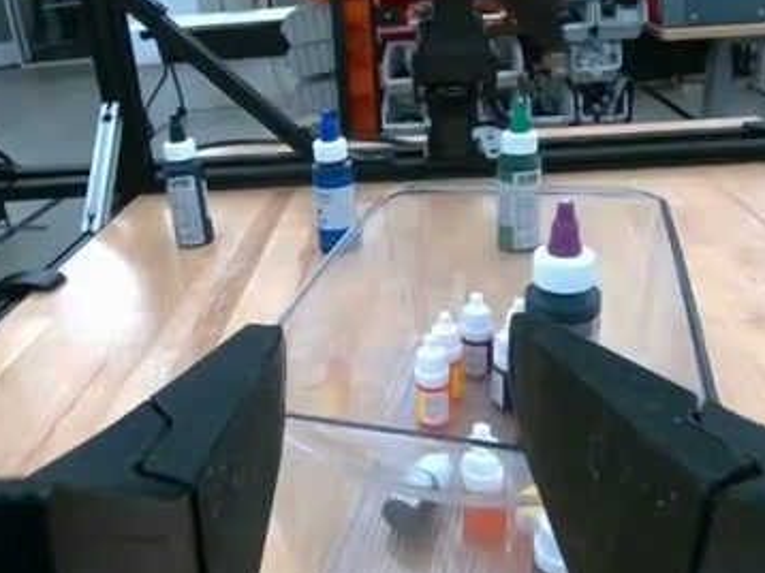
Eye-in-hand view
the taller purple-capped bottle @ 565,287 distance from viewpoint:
333 millimetres.
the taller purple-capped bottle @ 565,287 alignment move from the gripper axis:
Right 101 millimetres and down 91 millimetres.
